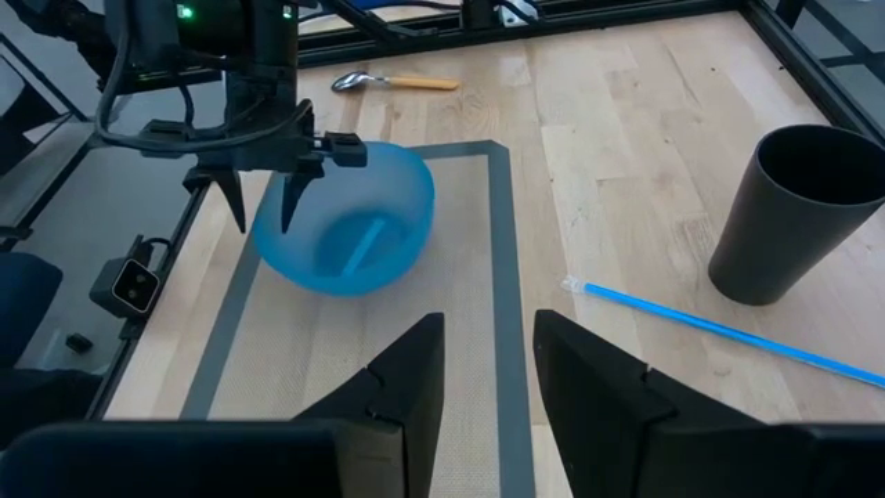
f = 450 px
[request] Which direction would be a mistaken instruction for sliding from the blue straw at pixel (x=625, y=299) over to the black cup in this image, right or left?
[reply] left
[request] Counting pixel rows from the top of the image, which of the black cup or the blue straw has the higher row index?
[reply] the blue straw
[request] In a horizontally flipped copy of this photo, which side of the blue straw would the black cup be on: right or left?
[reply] left
